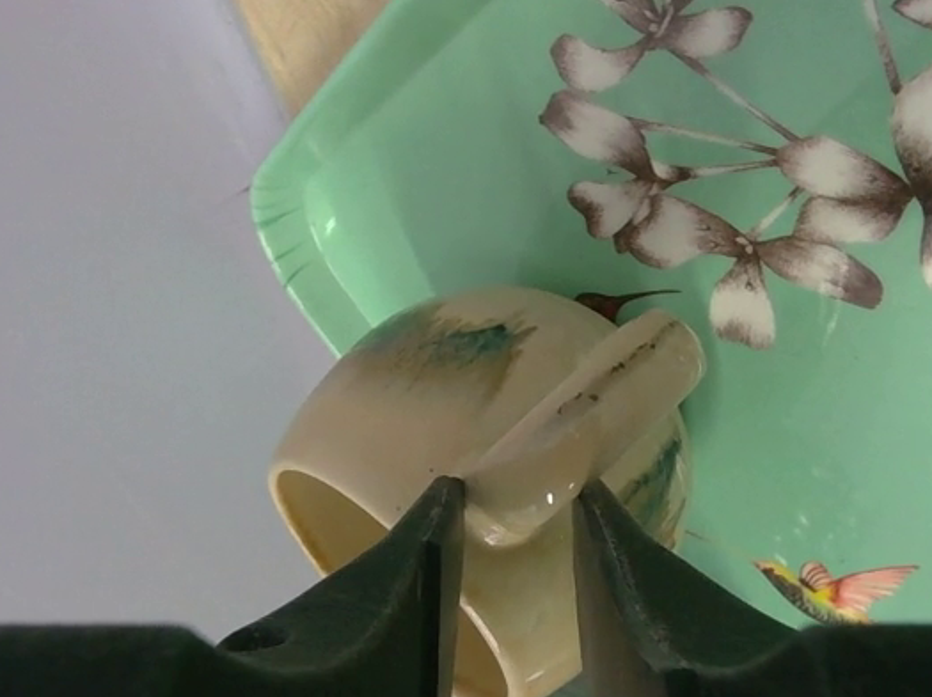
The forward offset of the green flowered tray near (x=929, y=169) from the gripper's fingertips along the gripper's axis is 34 millimetres.
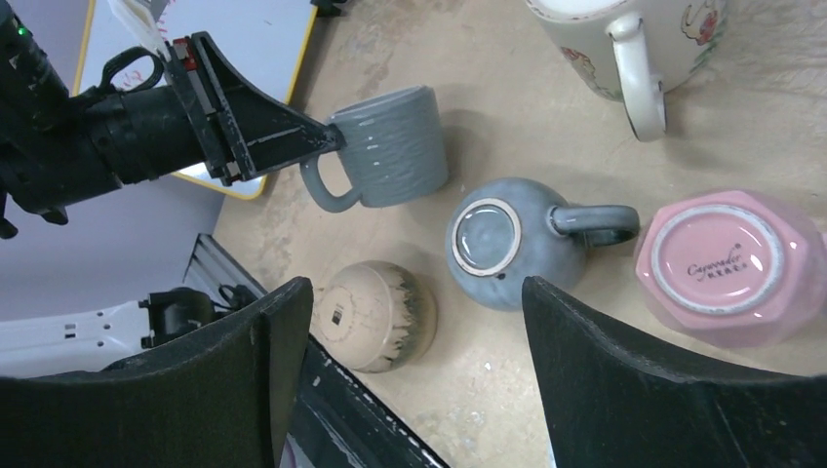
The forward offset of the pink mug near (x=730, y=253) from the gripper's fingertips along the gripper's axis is 24 millimetres.
